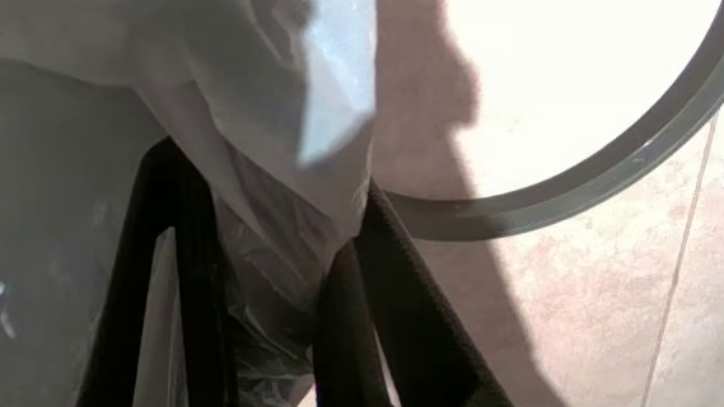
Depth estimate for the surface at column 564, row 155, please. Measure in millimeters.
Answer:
Somewhere near 444 mm.
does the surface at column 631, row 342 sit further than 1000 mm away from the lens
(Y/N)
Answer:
N.
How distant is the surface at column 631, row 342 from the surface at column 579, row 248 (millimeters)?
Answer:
About 93 mm apart.
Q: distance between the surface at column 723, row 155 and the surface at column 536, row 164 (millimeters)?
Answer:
It's about 106 mm.
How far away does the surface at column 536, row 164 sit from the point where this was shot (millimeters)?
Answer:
442 mm from the camera.
